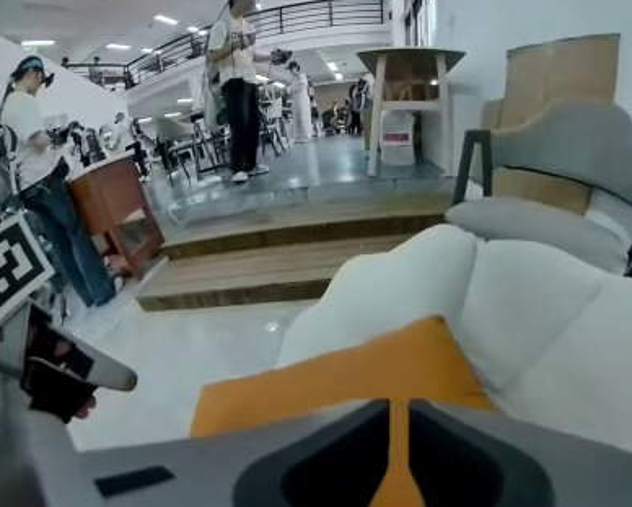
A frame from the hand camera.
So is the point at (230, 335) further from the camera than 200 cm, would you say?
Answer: no
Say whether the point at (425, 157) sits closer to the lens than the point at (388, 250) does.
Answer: no
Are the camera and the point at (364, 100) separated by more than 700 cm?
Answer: no
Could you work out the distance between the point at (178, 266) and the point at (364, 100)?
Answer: 527 cm
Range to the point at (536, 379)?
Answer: 26 cm
